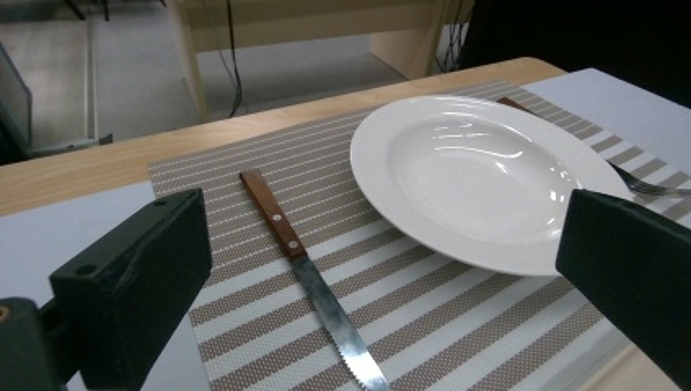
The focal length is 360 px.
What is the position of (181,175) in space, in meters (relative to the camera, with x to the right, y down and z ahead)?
(-0.138, -0.017, 0.298)

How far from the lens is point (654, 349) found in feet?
0.236

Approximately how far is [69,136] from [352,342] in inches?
69.86

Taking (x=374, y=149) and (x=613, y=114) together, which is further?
(x=613, y=114)

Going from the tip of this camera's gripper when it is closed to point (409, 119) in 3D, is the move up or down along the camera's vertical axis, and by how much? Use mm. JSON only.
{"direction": "up", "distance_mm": 78}

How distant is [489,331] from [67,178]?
1.180 ft

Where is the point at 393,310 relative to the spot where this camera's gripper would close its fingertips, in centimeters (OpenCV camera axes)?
(2.0, 6.4, 10.5)

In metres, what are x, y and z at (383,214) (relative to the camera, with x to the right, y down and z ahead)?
(0.025, 0.012, 0.230)

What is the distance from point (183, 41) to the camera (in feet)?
4.447

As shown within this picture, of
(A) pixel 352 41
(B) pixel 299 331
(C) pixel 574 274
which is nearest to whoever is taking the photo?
(C) pixel 574 274

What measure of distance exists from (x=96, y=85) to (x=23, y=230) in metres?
2.012

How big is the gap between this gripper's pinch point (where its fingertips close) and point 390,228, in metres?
0.158

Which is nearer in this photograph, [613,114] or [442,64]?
[613,114]

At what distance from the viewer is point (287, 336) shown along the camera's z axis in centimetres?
20.3

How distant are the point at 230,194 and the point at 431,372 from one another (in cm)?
19.3

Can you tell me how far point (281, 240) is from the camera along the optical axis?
0.243 meters

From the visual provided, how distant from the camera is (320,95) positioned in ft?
6.331

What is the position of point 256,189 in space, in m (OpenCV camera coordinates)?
(-0.069, -0.005, 0.274)

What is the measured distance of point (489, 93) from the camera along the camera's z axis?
453 mm

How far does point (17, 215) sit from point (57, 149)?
113.5 centimetres

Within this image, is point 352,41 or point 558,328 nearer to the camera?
point 558,328

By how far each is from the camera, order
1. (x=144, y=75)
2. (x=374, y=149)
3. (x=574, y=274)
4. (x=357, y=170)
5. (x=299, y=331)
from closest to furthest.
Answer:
(x=574, y=274) → (x=299, y=331) → (x=357, y=170) → (x=374, y=149) → (x=144, y=75)

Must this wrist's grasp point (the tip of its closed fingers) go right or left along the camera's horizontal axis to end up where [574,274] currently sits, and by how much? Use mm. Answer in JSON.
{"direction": "right", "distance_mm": 50}

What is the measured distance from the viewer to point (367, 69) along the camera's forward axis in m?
2.211

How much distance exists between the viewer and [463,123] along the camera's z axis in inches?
13.49

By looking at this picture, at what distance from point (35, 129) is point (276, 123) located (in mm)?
1676

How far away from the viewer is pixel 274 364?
191mm
